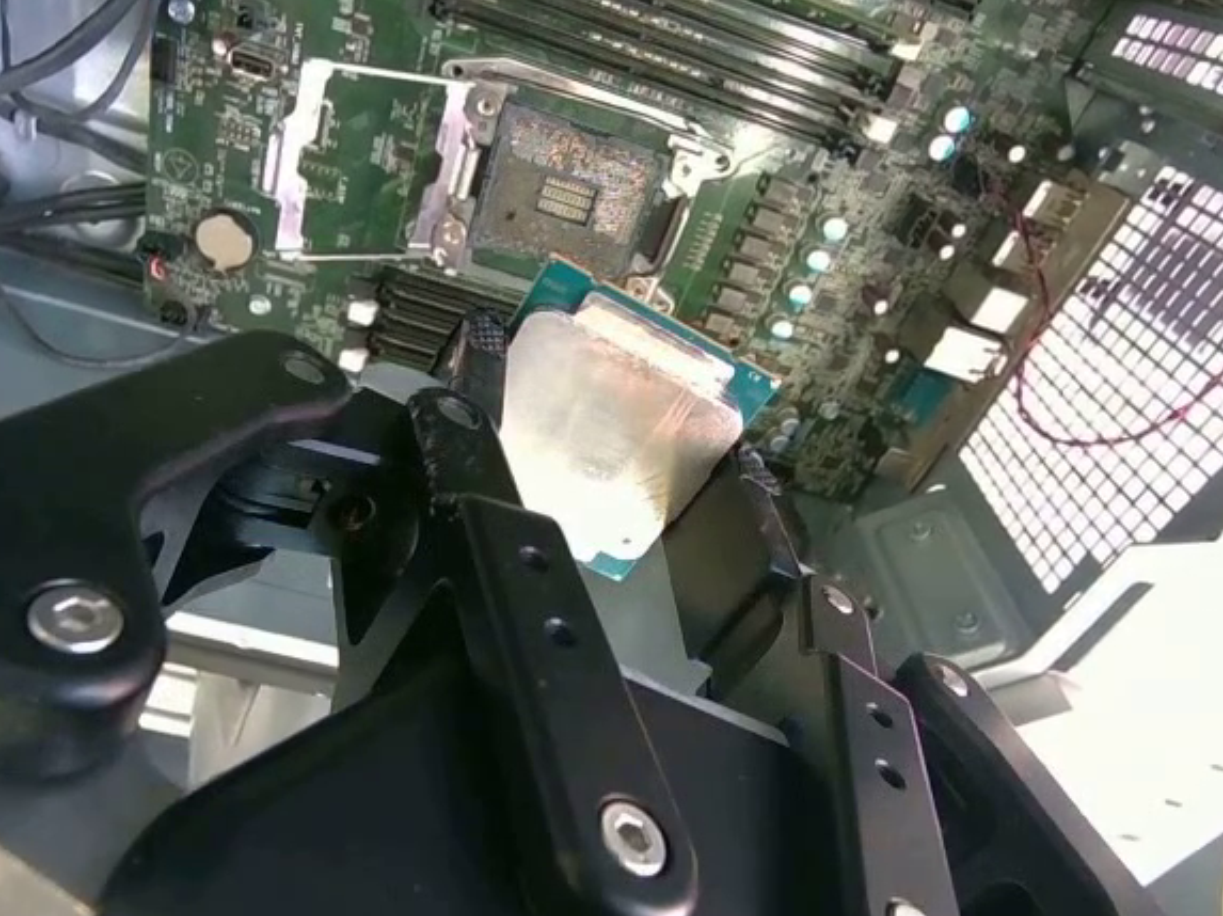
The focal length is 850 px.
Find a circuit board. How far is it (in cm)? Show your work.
Position in the image: (775, 148)
Opposite edges: (150, 230), (997, 230)
Span in the image = 997 - 150 = 847 px
Physical span ~ 30.2 cm
Depth = focal length * physical span / span in the image = 850 * 30.2 / 847 = 30.3 cm
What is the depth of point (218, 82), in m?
0.28
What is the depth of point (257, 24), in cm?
26.7
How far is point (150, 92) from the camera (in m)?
0.28
